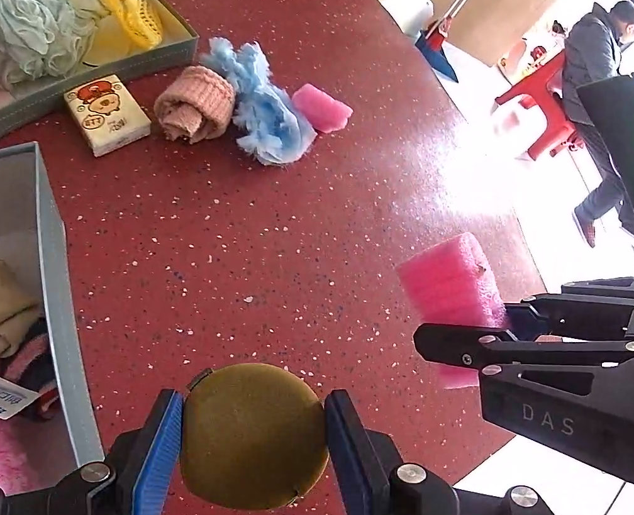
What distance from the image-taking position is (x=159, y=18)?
34.7 centimetres

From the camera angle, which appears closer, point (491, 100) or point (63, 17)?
point (63, 17)

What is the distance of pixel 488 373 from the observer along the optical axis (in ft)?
0.39

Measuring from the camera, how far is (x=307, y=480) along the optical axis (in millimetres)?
108

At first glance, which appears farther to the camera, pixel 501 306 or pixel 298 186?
pixel 298 186

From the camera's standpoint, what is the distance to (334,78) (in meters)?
0.44

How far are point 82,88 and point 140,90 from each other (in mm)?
61

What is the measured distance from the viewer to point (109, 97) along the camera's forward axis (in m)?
0.28

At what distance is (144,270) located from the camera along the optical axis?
0.867ft

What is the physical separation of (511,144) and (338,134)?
174.5 cm

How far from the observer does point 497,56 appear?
6.474 feet

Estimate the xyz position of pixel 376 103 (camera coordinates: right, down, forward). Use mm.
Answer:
(78, -189, 449)

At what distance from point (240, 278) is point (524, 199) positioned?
1.72 meters

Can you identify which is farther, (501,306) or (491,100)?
(491,100)

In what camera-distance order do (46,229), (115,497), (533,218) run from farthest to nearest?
(533,218)
(46,229)
(115,497)

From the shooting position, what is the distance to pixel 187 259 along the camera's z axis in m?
0.28

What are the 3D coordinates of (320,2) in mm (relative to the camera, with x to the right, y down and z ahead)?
(22, -396, 510)

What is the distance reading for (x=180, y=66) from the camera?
35.4 centimetres

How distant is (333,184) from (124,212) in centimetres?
19.2

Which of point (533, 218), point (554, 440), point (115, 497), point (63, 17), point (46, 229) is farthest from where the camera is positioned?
point (533, 218)

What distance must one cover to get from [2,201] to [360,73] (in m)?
0.43

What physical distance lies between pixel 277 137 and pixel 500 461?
4.024 feet

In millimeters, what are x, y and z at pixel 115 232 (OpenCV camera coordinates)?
(-152, -22, 266)
